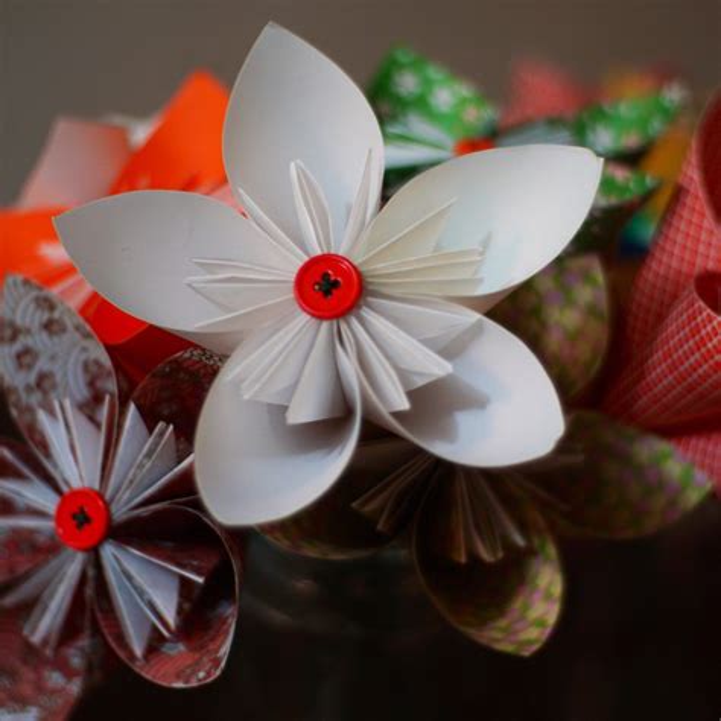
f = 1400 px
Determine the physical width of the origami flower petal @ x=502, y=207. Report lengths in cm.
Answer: 2.6 cm wide.
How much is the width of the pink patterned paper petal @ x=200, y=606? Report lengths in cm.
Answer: Maybe 2.8 cm.
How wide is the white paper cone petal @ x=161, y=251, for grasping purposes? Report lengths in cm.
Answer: That'd be about 2.5 cm.
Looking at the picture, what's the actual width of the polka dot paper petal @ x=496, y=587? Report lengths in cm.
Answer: That'd be about 2.9 cm.
